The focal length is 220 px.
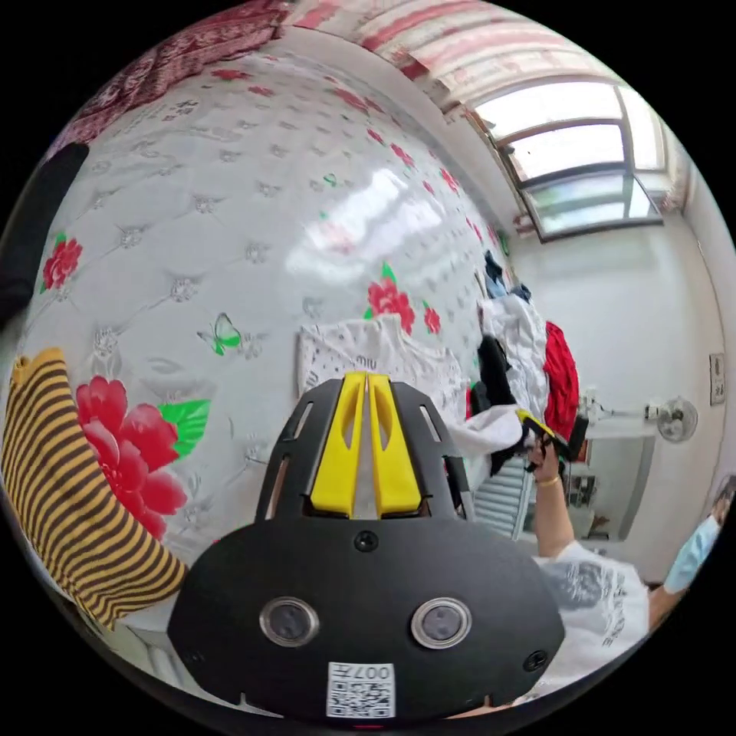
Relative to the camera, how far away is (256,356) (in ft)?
0.778

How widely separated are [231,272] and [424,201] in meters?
0.711

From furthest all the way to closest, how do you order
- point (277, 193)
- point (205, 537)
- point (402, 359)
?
1. point (402, 359)
2. point (277, 193)
3. point (205, 537)

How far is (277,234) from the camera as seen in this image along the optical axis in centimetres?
26.0

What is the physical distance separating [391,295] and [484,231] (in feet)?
4.317

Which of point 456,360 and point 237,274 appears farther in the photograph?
point 456,360

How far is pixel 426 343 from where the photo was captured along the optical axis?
48.3 centimetres

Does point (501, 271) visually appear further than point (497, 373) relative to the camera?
Yes

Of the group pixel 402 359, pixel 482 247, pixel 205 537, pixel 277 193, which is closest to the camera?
pixel 205 537

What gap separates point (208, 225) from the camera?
19.2 centimetres

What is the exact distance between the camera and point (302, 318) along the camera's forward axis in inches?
11.12

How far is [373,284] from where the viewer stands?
385 mm

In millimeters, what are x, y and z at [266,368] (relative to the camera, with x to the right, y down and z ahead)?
(-125, -7, 245)

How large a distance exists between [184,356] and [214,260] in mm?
123

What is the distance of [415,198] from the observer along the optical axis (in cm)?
56.1

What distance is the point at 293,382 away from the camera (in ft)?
0.877

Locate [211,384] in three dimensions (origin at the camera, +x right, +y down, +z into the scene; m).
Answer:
(-0.172, 0.011, 0.199)

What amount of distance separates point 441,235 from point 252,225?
643mm

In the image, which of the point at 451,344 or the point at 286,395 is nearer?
the point at 286,395

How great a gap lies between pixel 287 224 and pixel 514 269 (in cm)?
218.3

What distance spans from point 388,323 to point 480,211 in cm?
166.6

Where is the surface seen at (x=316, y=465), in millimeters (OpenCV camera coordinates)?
(-19, 32, 71)

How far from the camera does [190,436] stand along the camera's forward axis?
0.176 metres
